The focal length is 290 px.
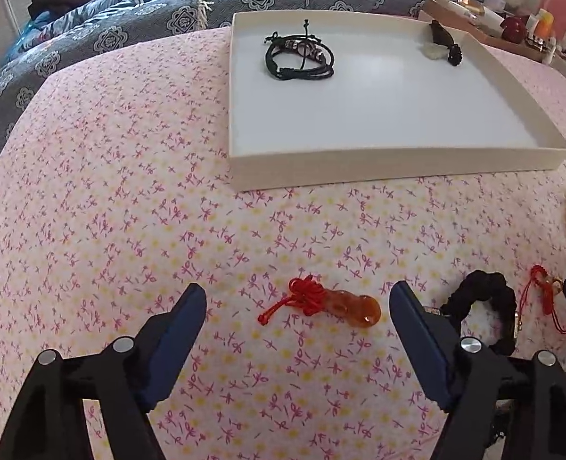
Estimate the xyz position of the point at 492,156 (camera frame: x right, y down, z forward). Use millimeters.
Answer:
(161, -54, 177)

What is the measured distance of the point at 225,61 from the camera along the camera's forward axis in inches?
10.47

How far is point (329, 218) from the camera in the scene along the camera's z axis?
0.177 m

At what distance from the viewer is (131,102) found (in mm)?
238

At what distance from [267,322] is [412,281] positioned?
3.39 inches

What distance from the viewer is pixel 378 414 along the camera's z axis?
12.3 cm

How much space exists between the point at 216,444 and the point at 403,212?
0.178 meters

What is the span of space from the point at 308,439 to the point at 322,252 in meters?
0.105

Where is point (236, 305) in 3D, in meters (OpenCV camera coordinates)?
(-0.025, 0.041, 0.152)

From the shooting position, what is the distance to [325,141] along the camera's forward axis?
8.18 inches

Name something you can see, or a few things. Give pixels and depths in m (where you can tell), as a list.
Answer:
- shallow white tray (391, 168): 0.180 m
- pink flowered tablecloth (108, 204): 0.182 m
- black scrunchie (488, 296): 0.139 m
- red knotted cord (321, 307)
- pale stone (434, 50): 0.278 m
- red string bracelet (544, 293)

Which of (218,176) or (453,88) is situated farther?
(453,88)

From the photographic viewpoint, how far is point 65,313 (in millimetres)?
143

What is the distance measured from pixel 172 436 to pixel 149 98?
0.272m

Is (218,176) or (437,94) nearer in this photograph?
(218,176)

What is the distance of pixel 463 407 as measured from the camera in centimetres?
4.7

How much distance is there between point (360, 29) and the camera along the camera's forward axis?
0.958 ft

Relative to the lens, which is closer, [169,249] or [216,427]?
[216,427]
